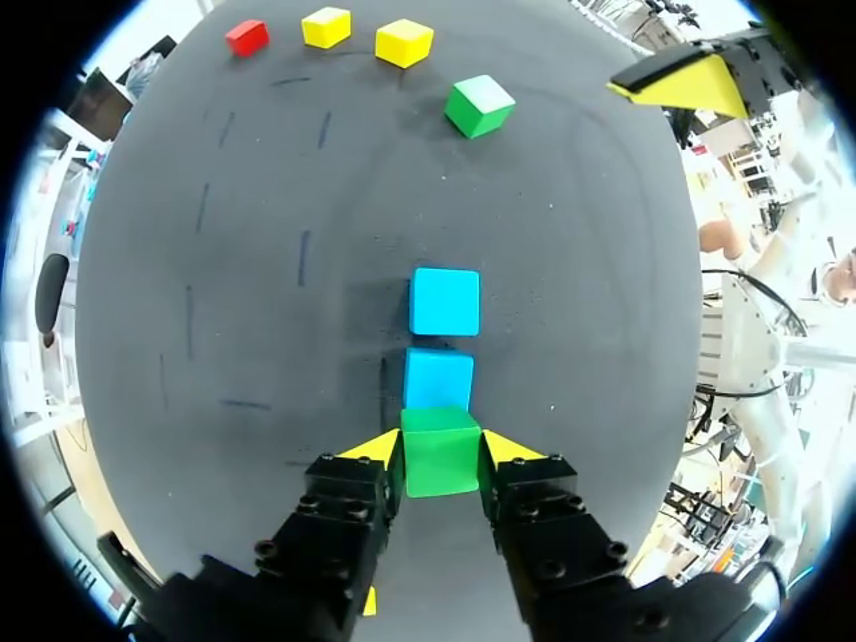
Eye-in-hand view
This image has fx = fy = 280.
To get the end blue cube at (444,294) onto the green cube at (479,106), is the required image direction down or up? up
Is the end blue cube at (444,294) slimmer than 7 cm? Yes.
